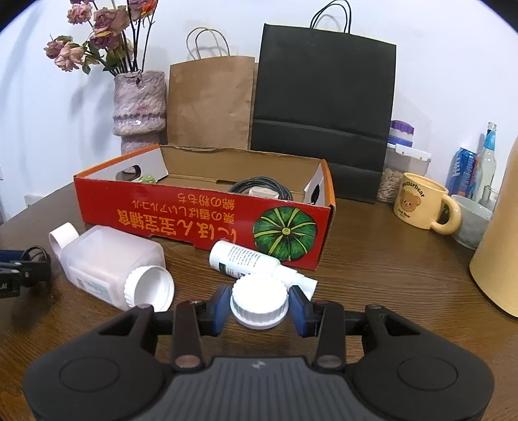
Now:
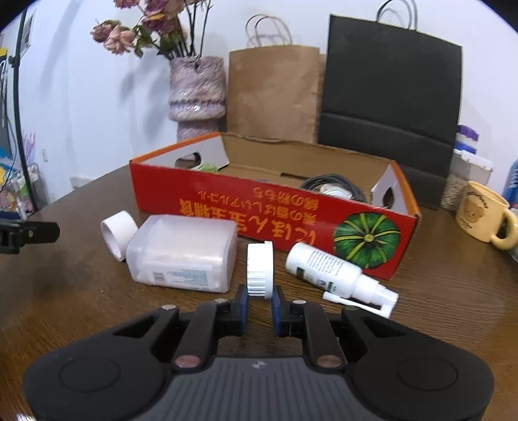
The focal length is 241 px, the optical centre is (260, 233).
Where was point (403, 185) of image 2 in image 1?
[327, 180]
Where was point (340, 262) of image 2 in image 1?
[257, 255]
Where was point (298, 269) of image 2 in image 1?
[220, 264]
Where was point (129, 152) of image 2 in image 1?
[78, 167]
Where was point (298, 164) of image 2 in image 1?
[232, 170]
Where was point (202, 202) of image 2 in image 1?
[136, 210]
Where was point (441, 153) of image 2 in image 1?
[374, 148]
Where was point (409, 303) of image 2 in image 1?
[334, 290]
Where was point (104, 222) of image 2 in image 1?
[51, 234]
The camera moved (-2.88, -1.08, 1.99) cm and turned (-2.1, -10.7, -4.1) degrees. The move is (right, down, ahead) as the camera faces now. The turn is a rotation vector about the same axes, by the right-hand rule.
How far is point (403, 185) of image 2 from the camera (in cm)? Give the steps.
Same point in image 1: (327, 180)
Lens distortion: too large to triangulate
Estimated depth ~ 23.7 cm
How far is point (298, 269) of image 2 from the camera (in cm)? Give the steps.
Same point in image 1: (220, 264)
Lens distortion: small
Corrected for the turn = (220, 264) rotated by (2.1, 10.7, 4.1) degrees = (264, 253)
Disparity in x = 264 - 298 = -34 px
Pixels from centre = 264 - 260 = 4 px
Depth = (focal length * move right - pixels from centre * move ahead) / disparity = (241 * (-2.88) - 4 * 1.99) / (-34) = (-694.08 - 7.96) / (-34) = -702.04 / (-34) = 20.6 cm
